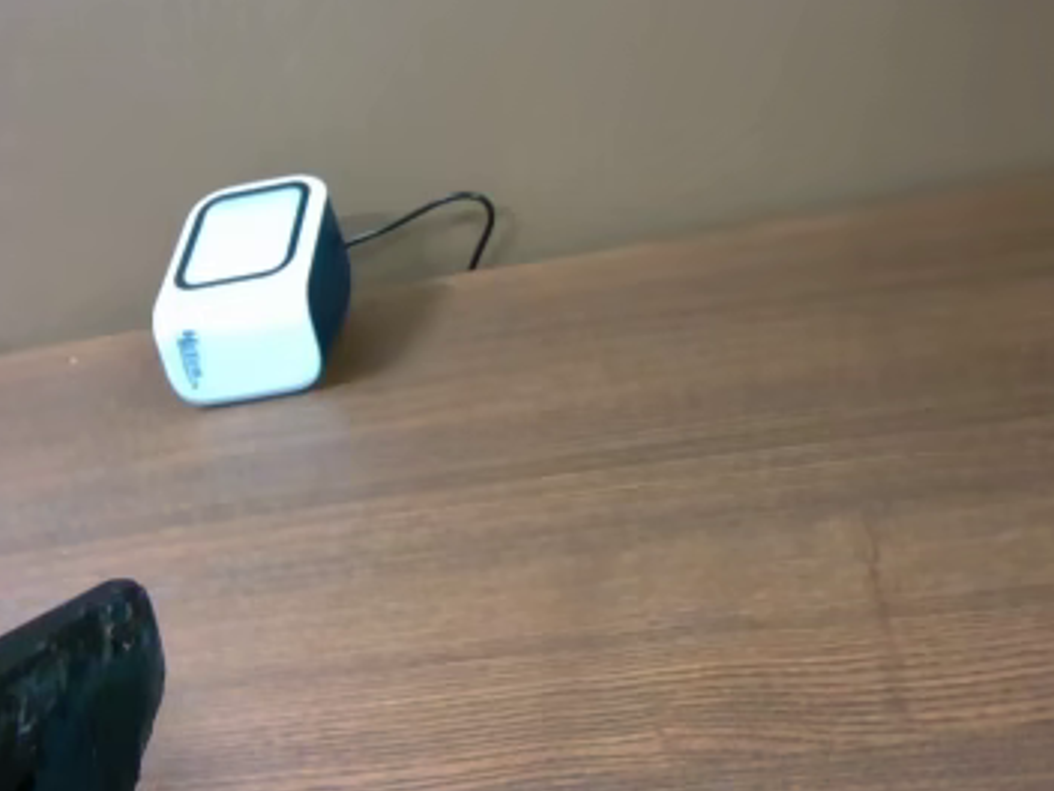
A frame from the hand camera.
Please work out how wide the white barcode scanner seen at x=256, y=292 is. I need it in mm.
107 mm.
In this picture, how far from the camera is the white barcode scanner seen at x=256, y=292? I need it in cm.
52.4 cm.
